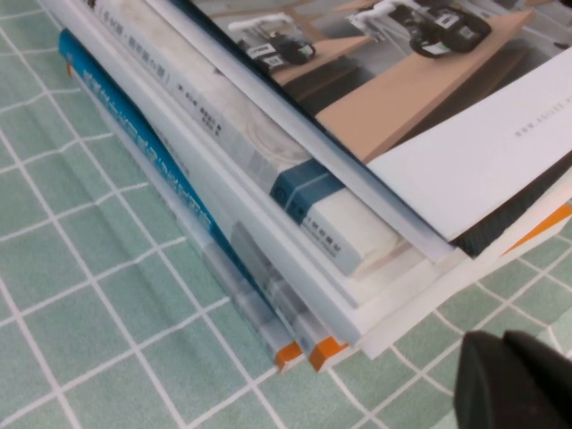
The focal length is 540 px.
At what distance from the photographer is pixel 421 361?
0.922ft

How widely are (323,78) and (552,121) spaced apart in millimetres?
112

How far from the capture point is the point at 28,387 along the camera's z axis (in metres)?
0.241

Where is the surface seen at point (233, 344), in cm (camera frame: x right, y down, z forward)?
(-2.2, 6.2, 26.9)

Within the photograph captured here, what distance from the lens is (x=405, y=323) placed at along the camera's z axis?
0.233 metres

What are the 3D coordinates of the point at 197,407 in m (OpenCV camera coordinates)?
(-0.037, 0.086, 0.249)

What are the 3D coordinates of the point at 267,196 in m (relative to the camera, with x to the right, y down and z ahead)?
(-0.005, -0.010, 0.226)

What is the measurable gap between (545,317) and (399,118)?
155mm

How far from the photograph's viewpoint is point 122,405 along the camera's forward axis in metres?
0.243

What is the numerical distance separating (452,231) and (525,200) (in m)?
0.043

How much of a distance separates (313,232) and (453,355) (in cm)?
12.4

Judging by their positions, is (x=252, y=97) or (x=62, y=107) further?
(x=62, y=107)

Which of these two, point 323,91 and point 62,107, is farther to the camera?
point 62,107

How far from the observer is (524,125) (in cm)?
25.4

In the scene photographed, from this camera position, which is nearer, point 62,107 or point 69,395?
point 69,395

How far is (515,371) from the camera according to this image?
9.4 centimetres

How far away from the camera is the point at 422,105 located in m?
0.249

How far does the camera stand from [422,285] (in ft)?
0.731

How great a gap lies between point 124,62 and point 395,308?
0.559 feet

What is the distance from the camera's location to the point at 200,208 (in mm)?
281

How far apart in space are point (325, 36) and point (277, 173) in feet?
0.293
